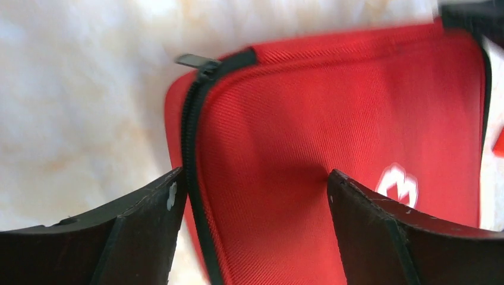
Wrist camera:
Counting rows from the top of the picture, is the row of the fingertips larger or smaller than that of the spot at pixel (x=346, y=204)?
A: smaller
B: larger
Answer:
A
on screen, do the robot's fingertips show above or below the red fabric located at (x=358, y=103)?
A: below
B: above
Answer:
A
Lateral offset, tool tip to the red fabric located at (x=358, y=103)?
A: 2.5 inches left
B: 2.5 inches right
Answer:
B
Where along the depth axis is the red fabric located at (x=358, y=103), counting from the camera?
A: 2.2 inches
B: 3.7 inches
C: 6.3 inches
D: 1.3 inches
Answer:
C
